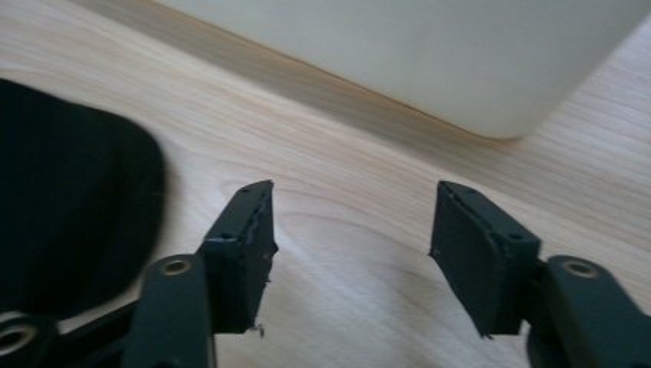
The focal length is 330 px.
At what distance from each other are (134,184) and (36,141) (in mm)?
52

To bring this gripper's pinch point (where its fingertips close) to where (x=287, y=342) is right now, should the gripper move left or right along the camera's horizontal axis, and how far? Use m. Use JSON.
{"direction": "left", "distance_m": 0.021}

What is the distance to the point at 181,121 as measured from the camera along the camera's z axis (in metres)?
0.155

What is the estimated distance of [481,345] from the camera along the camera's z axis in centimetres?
10.9

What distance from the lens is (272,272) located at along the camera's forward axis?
12.1cm

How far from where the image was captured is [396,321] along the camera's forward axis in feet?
0.369

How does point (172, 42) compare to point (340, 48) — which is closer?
point (340, 48)

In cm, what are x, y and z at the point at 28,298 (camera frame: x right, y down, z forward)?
(-10.3, 3.9, 11.5)

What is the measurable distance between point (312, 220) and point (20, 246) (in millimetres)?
109

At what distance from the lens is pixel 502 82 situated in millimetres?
118

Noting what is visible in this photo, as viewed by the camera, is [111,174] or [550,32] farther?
[111,174]

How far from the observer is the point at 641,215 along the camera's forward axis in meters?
0.131

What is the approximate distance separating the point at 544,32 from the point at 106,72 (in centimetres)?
19.4

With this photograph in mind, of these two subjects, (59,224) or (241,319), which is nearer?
(241,319)

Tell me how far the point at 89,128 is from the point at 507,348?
0.188 meters

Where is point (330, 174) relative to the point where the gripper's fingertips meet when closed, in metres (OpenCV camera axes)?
(-0.006, -0.013, 0.029)

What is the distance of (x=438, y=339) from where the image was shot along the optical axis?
0.110 m

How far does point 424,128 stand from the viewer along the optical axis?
0.152m

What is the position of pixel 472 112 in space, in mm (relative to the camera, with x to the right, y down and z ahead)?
(61, -30, 138)

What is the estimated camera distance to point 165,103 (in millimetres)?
161

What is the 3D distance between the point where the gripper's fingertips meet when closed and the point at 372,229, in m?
0.021

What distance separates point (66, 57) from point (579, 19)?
0.746 feet

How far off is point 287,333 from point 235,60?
0.137m

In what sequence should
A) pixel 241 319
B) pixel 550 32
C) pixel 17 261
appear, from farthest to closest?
pixel 17 261, pixel 550 32, pixel 241 319

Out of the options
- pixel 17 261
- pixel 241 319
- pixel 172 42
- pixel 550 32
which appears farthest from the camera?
pixel 172 42

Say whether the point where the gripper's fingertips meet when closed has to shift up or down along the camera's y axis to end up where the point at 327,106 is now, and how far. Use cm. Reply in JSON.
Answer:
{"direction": "up", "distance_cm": 4.6}

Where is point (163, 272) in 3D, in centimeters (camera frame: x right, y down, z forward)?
(-3.2, 1.7, 6.6)
